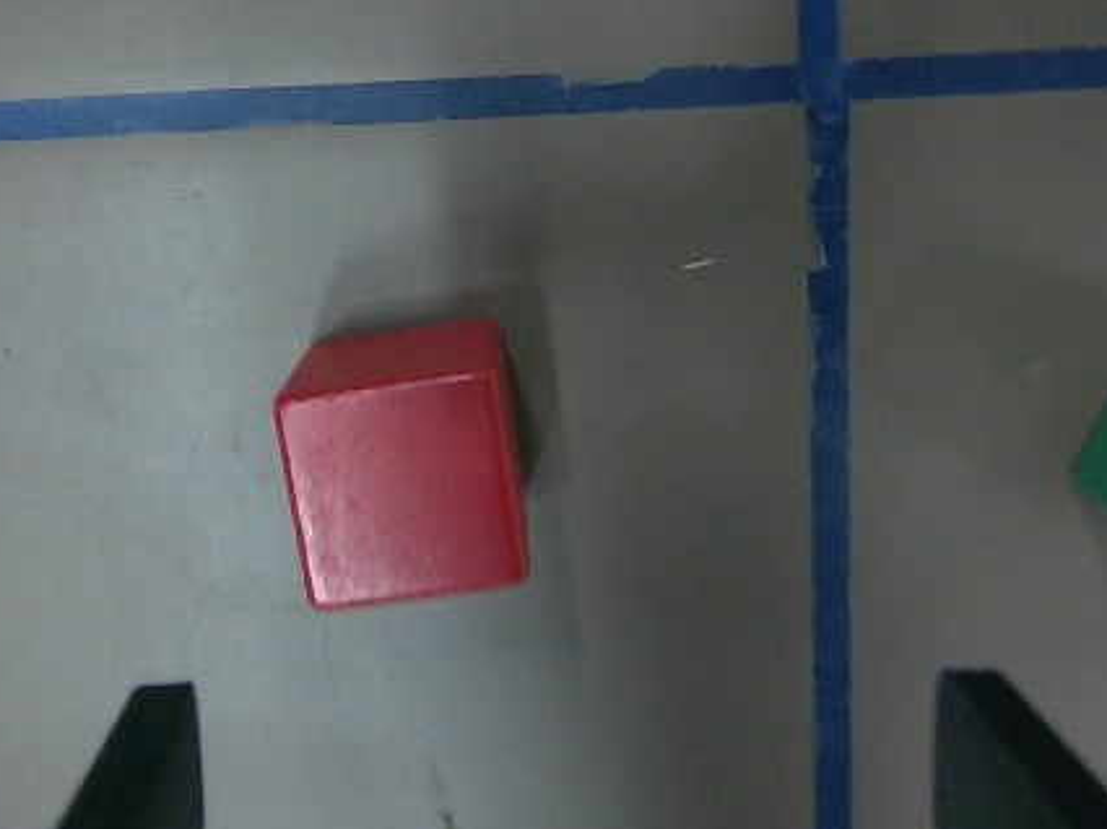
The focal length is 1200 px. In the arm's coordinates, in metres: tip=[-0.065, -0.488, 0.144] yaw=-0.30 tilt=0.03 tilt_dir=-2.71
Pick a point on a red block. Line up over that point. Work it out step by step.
Red block: pixel (396, 422)
Where the gripper would land: (532, 416)
Offset right in the picture ≈ -0.030 m
Offset up in the picture ≈ 0.013 m
Picture right, in the arm's axes = (cos(yaw), sin(yaw)) = (cos(-0.30), sin(-0.30)) = (0.955, -0.296)
Picture up, in the arm's axes = (-sin(yaw), cos(yaw)) = (0.296, 0.955)
Move = offset right * picture right + offset up * picture up = -0.030 * (0.955, -0.296) + 0.013 * (0.296, 0.955) = (-0.025, 0.021) m
New position = tip + move = (-0.065, -0.488) + (-0.025, 0.021) = (-0.090, -0.467) m
Distance to move = sqrt((-0.025)^2 + 0.021^2) = 0.033 m
Already lined up (within 0.02 m)? 0.033 >= 0.02, so no
